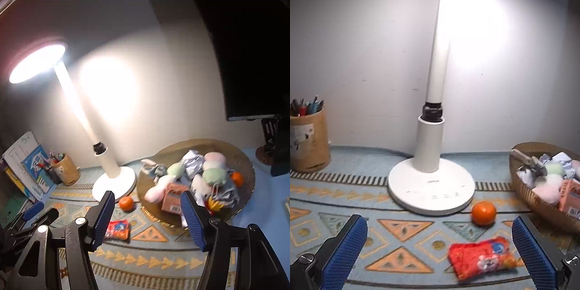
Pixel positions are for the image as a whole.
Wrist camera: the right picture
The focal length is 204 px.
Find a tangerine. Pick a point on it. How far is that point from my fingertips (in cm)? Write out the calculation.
Where the fingertips would meet: pixel (437, 214), depth ≈ 13.1 cm
Tangerine: pixel (483, 213), depth ≈ 29.6 cm
Forward = object depth - fingertip depth = 29.6 - 13.1 = 16.5 cm
Right of the fingertips ≈ 7.0 cm
Down from the fingertips ≈ 4.3 cm
Straight-line distance = √(forward² + right² + down²) = √(16.5² + 7.0² + 4.3²) = 18.4 cm
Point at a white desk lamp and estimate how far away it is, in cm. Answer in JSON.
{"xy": [432, 185], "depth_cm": 35.6}
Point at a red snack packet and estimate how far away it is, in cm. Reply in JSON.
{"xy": [481, 257], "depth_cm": 23.2}
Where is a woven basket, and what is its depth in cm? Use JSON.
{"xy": [555, 215], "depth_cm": 25.3}
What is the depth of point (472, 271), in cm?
21.8
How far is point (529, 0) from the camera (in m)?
0.291
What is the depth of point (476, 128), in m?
0.439
